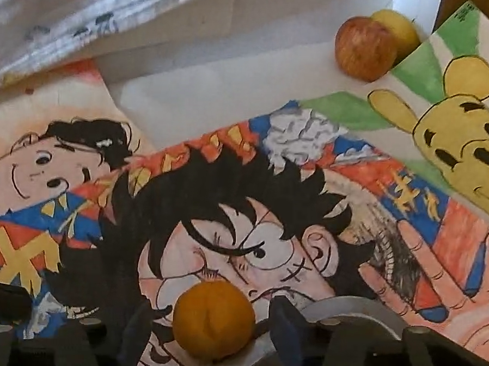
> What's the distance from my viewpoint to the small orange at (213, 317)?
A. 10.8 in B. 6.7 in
B
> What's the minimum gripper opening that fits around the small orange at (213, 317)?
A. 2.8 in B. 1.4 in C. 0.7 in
B
